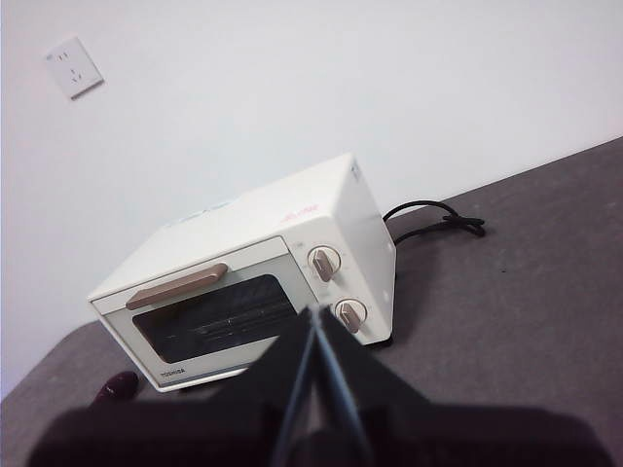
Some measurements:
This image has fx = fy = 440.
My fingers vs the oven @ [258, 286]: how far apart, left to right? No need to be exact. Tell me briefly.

72 mm left to line up with the oven @ [258, 286].

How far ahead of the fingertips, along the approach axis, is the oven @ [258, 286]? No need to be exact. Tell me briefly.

351 mm.

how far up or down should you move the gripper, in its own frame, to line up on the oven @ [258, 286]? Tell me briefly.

Go 179 mm down.

